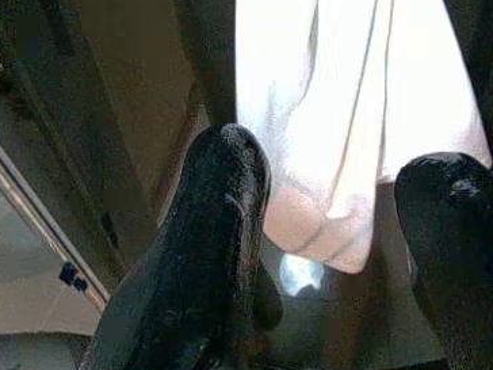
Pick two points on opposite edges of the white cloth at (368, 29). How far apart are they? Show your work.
Actual span ≈ 13.9 cm
Endpoints: (235, 61), (446, 11)
Span in the image = √((446 − 235)² + (61 − 11)²) = 217 px
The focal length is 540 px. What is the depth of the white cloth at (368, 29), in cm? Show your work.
Distance from the camera = focal length × actual span / span in the image = 540 × 13.9 / 217 = 34.6 cm
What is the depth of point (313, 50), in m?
0.350
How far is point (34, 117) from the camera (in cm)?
55.7
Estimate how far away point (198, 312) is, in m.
0.059
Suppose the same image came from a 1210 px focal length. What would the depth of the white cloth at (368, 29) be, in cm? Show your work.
Distance from the camera = focal length × actual span / span in the image = 1210 × 13.9 / 217 = 77.5 cm
